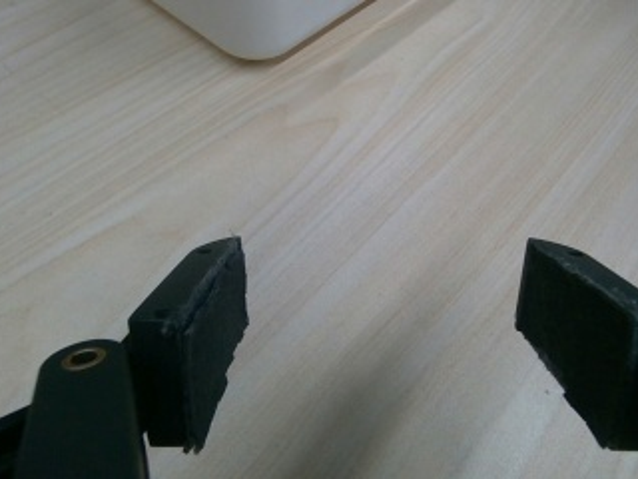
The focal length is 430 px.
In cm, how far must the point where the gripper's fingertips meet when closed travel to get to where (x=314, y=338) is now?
4.4

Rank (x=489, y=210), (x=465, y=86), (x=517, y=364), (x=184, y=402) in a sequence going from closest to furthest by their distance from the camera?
(x=184, y=402), (x=517, y=364), (x=489, y=210), (x=465, y=86)

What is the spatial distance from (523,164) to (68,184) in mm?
184

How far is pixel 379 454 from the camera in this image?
12.7cm

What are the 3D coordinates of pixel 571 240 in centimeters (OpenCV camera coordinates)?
(9.9, 0.0, 16.3)

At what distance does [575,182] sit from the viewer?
176mm

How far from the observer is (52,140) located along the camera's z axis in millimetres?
180

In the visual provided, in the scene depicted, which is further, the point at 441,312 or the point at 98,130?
the point at 98,130

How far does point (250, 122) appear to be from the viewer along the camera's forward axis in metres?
0.188

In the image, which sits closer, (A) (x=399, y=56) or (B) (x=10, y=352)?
(B) (x=10, y=352)

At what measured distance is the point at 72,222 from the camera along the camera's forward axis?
0.533 feet

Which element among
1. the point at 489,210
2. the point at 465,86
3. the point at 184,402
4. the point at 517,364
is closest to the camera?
the point at 184,402

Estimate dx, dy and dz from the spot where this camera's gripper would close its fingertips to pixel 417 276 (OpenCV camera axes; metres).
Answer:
(0.019, 0.006, 0.042)

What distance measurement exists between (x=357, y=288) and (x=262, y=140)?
2.99 inches

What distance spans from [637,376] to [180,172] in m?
0.159

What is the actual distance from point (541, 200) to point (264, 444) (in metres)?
0.138

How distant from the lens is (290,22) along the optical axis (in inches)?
7.37

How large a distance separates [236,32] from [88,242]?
10.4 cm

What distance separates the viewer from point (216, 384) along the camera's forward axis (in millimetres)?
80

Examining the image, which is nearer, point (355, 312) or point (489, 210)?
point (355, 312)

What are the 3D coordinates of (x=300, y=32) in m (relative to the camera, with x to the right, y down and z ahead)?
(-0.008, -0.094, 0.197)

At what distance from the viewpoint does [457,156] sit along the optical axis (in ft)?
0.595

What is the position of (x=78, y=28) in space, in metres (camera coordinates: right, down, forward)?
(-0.115, -0.101, 0.213)

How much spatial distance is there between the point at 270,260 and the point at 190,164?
0.054m

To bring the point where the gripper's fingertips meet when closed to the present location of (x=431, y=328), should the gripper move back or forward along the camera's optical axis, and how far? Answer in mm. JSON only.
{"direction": "forward", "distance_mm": 33}

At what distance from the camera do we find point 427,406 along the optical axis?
134 mm

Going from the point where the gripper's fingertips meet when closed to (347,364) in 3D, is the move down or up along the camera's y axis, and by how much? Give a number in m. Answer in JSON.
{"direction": "down", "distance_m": 0.033}
